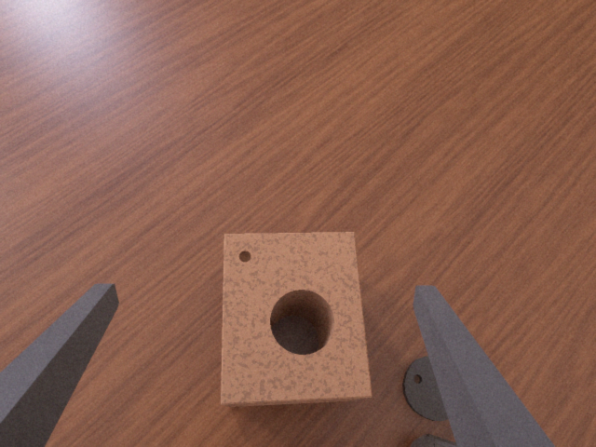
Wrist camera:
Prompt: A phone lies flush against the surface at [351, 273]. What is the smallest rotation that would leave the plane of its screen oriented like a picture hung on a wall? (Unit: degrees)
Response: About 90 deg.

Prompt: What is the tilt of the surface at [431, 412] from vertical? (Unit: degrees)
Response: About 90 deg.

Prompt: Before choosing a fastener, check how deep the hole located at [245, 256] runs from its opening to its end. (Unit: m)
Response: About 0.003 metres.

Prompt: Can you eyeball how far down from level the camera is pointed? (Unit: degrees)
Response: About 66 deg.

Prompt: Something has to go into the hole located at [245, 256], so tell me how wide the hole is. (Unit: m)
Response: About 0.005 metres.

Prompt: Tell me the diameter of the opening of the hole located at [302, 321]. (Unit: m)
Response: About 0.025 metres.

